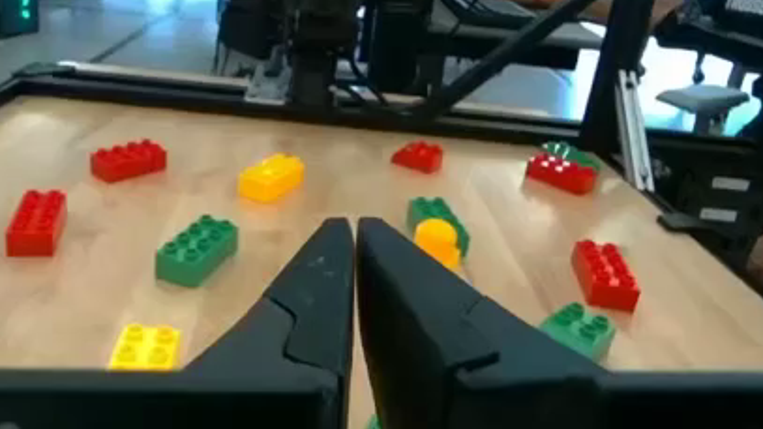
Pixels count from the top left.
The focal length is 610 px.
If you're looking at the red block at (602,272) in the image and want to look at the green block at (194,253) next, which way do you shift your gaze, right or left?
left
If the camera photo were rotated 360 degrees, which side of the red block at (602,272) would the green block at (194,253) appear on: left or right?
left
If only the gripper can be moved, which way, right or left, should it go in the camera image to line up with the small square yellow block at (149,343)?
left
